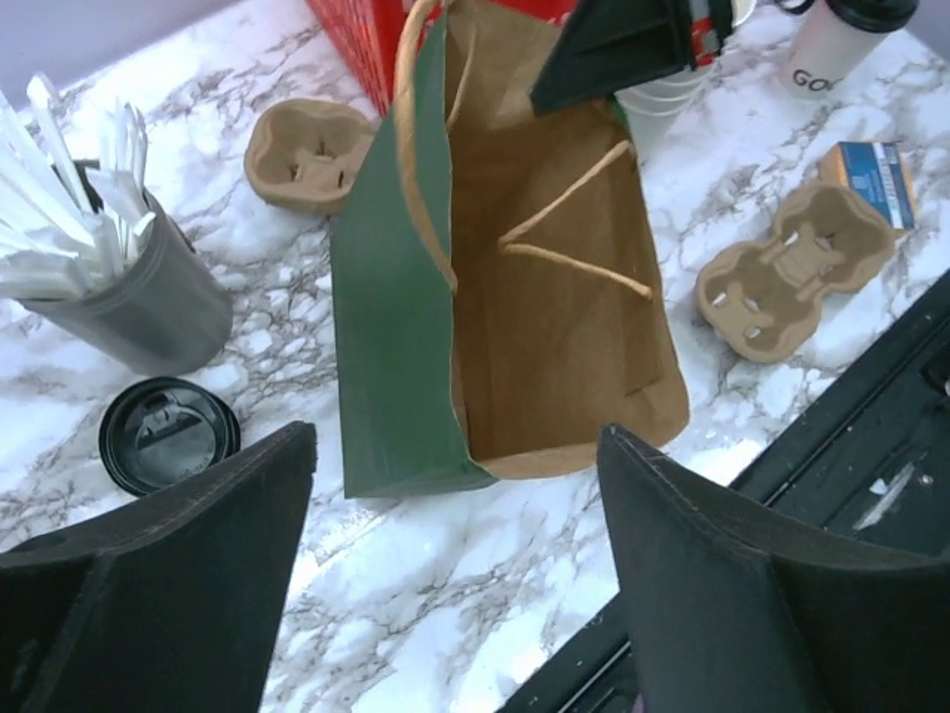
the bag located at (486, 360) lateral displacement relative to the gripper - Right 0.012 m
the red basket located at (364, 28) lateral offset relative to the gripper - Left 0.083 m
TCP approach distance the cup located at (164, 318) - 0.214 m
